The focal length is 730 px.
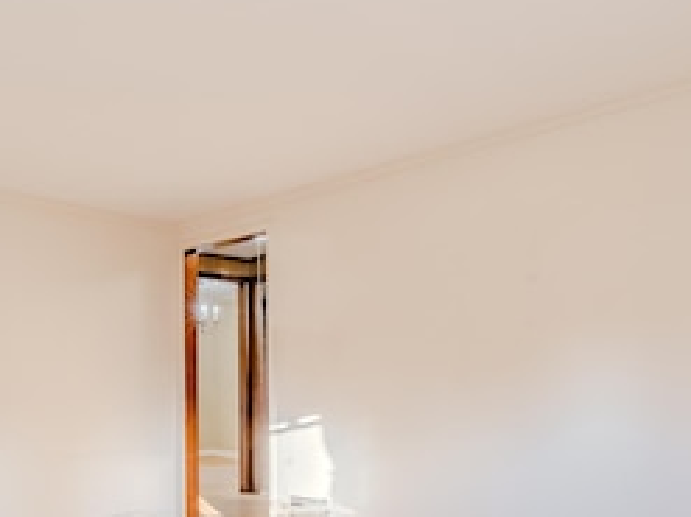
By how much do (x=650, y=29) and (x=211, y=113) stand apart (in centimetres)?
175

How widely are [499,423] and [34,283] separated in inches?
116

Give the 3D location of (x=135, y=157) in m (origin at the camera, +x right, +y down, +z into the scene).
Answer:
(-1.14, -0.52, 3.93)

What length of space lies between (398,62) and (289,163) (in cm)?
131

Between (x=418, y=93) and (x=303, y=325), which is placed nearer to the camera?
(x=418, y=93)

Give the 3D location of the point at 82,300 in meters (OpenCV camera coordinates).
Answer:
(-1.79, 0.29, 4.76)

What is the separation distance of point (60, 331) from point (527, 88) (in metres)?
3.15

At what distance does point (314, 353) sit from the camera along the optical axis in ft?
14.8

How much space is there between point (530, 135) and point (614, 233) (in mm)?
654

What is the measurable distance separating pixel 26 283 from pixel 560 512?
3.38 metres

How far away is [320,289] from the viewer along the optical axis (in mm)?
4527

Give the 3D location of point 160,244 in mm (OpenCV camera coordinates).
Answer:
(-1387, -79, 5354)

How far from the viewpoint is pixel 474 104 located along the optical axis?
346cm

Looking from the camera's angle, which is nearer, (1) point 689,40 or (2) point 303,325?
(1) point 689,40

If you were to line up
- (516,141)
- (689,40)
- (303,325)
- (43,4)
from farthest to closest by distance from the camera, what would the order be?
(303,325) → (516,141) → (689,40) → (43,4)

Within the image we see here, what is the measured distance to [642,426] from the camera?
10.5ft

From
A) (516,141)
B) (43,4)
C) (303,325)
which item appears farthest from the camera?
(303,325)

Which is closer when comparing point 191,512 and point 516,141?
point 516,141

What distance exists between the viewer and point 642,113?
343 cm

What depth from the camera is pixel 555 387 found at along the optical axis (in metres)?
3.47

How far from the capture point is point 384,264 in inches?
167

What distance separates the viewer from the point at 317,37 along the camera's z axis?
273cm

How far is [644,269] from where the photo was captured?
3310 millimetres
